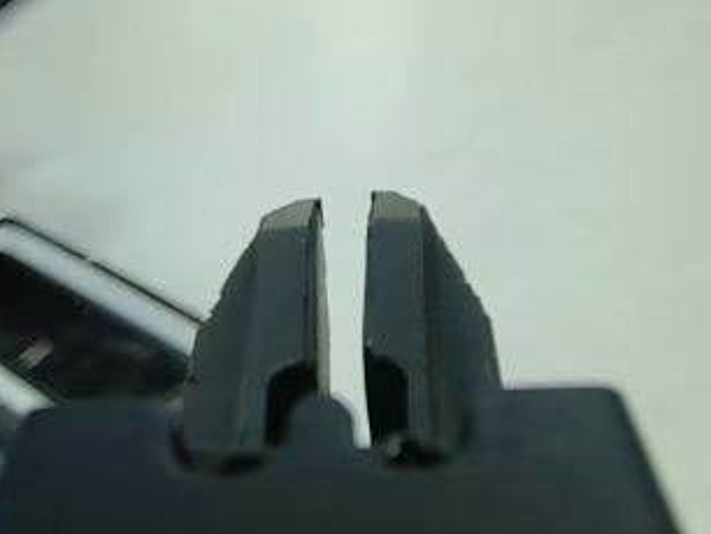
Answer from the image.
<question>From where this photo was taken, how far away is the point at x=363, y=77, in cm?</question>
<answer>approx. 34.6cm</answer>
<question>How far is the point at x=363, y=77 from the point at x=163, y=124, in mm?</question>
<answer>approx. 104mm</answer>
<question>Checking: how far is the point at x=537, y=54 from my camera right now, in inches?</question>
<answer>approx. 14.8in</answer>
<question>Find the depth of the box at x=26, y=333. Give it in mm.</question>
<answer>approx. 177mm</answer>
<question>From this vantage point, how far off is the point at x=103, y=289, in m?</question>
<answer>approx. 0.189m</answer>
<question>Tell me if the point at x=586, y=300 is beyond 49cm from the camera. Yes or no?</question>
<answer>no</answer>
